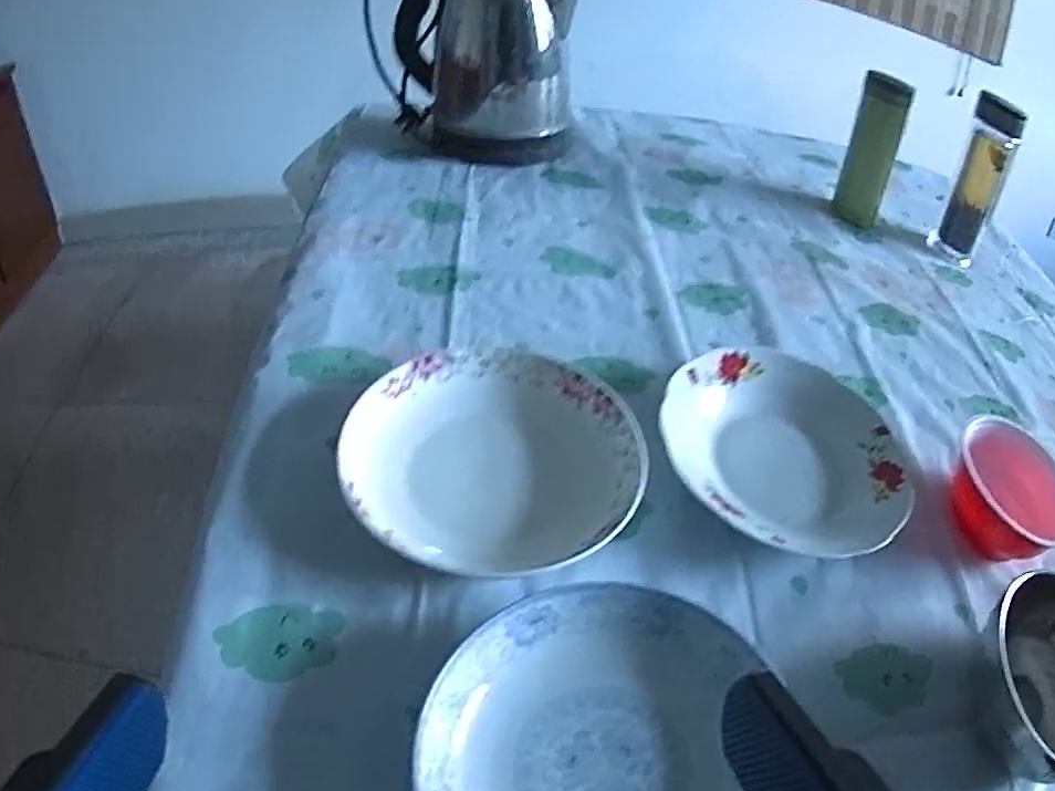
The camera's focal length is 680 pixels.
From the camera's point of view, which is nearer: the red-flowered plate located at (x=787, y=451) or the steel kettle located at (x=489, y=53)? the red-flowered plate
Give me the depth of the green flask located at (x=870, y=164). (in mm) 581 mm
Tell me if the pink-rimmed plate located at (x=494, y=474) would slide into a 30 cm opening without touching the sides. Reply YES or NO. YES
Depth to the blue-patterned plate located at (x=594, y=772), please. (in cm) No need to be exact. 28 cm
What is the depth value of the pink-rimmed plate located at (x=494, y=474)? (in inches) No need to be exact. 16 in
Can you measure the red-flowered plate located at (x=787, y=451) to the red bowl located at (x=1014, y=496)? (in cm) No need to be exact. 20 cm
